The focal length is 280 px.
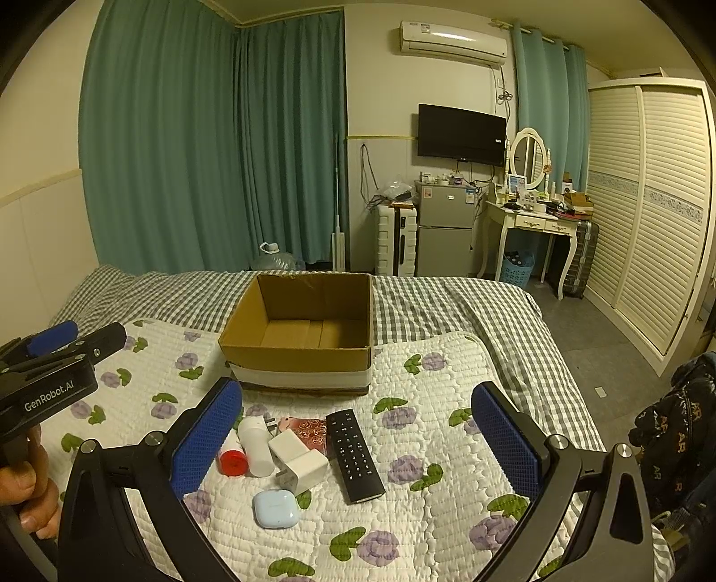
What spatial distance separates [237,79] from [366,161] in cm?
137.3

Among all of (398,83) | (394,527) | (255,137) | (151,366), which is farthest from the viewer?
(255,137)

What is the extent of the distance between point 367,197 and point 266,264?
0.982 meters

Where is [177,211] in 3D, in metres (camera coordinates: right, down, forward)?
(-1.043, -0.511, 1.293)

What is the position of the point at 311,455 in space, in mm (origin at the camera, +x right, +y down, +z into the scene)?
(-54, 181, 282)

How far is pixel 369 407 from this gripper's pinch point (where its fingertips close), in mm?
287

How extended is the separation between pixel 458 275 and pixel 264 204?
1.716 m

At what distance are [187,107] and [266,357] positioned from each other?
176.5 centimetres

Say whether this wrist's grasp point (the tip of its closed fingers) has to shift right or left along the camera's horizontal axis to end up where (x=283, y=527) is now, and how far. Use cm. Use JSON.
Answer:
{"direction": "left", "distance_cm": 8.0}

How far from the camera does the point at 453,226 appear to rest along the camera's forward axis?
1795 mm

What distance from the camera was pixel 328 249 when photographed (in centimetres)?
239.6

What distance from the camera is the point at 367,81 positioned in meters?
1.659

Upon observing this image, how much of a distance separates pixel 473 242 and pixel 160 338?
2.169 meters

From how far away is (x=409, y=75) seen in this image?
159.3cm

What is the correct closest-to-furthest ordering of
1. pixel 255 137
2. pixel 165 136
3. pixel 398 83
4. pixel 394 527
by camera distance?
pixel 394 527, pixel 165 136, pixel 398 83, pixel 255 137

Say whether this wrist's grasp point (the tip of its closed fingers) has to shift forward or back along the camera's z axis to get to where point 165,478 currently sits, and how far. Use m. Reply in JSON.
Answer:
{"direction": "back", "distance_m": 0.082}

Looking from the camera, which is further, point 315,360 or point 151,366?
point 151,366

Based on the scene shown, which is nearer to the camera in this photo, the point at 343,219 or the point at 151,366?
the point at 151,366

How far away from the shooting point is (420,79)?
159.9 centimetres

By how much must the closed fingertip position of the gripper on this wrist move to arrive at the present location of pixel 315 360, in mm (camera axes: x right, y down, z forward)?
(-55, 42, 221)

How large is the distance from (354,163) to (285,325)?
1855 mm

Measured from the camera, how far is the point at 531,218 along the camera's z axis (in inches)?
63.00

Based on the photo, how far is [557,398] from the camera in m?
0.342

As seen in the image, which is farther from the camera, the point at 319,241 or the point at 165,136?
the point at 319,241

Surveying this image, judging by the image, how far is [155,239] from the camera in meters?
1.164

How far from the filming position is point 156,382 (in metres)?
0.384

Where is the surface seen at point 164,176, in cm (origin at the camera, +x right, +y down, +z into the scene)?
(-105.4, -67.4, 112.7)
